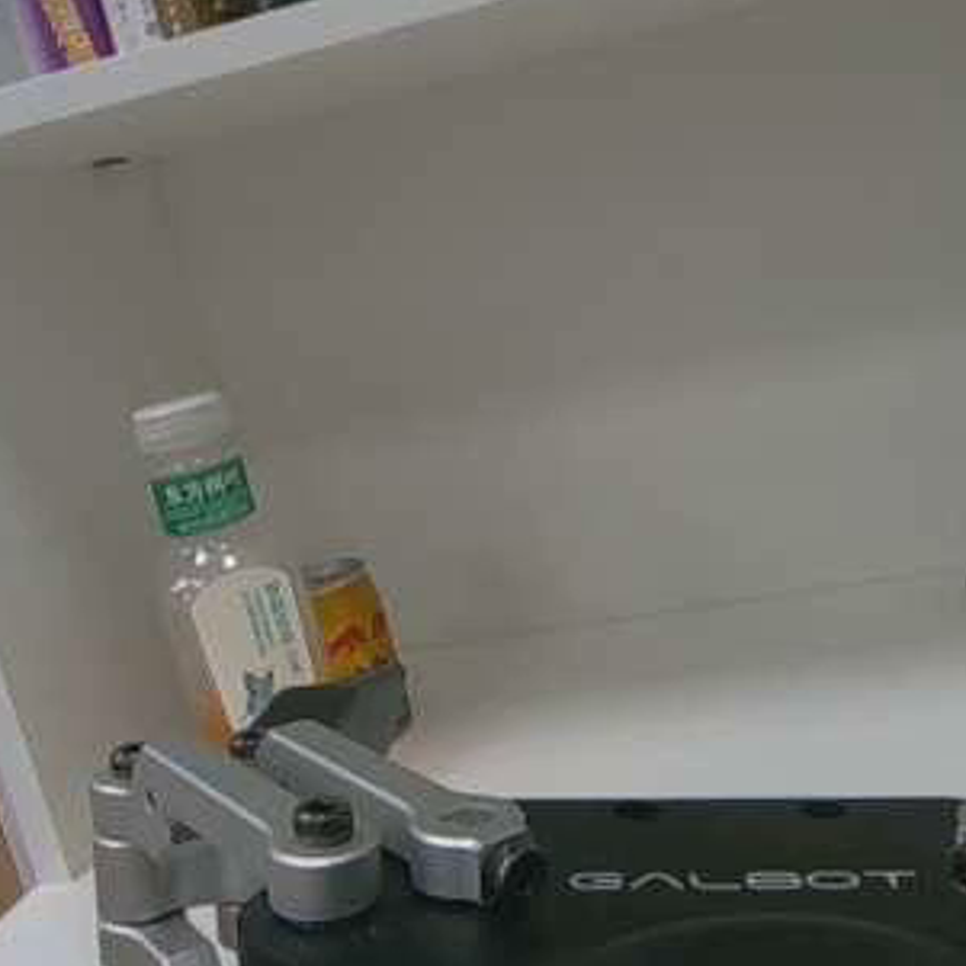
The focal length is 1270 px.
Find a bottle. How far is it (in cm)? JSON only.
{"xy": [235, 608], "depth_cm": 53.5}
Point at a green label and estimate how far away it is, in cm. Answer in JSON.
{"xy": [200, 502], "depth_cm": 53.9}
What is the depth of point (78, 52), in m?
0.54
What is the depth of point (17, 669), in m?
0.55
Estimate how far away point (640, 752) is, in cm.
56.7
